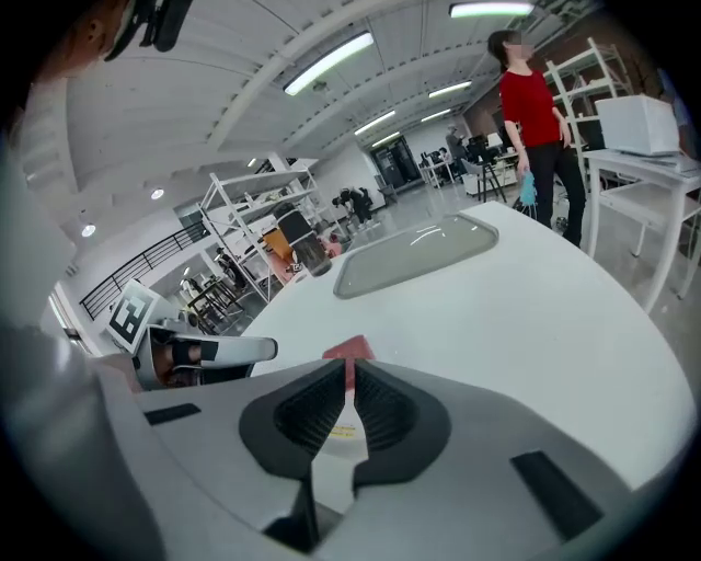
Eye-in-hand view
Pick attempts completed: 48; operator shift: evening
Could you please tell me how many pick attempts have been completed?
48 pick attempts
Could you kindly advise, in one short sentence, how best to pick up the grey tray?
Grip it gently by its rim and keep it level as you lift.
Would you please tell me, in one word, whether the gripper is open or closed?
Closed
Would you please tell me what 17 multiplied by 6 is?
It is 102.
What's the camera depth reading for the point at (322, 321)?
approximately 32 cm
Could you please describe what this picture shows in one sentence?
A wide-angle view from a gripper shows a white table with a grey tray on it, in a large bright workspace with shelves, desks and a few people.
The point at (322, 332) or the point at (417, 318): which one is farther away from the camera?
the point at (322, 332)
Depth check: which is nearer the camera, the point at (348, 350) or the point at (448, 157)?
the point at (348, 350)
